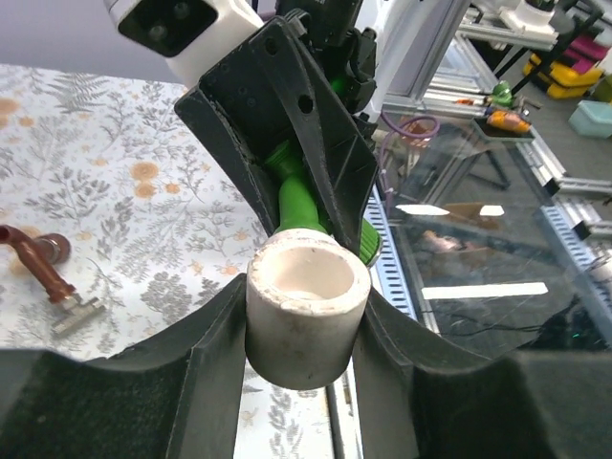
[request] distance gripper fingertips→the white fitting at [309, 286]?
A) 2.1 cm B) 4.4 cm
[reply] B)
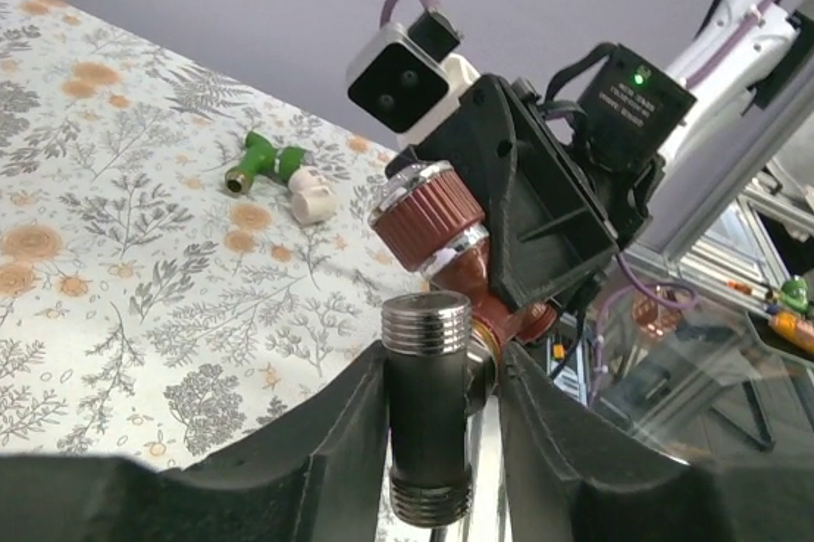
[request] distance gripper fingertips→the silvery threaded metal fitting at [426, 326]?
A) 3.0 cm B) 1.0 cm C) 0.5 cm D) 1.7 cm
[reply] A)
